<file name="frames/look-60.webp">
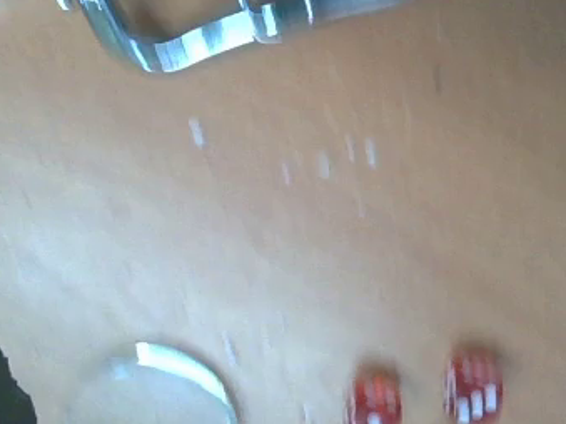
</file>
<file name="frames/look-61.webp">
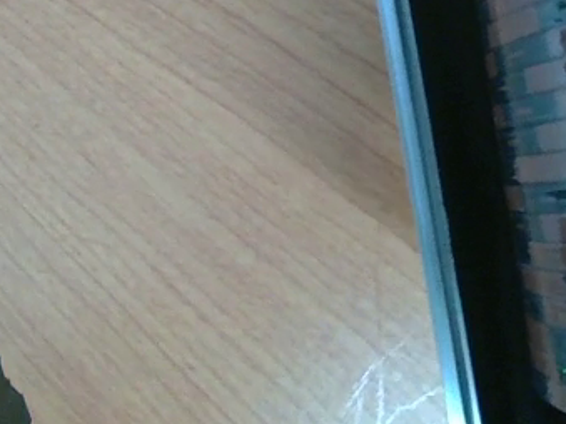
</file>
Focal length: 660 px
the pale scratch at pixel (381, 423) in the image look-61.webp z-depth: 0.136 m
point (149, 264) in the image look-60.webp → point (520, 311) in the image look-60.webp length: 0.124 m
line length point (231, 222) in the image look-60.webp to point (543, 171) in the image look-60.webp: 0.102 m
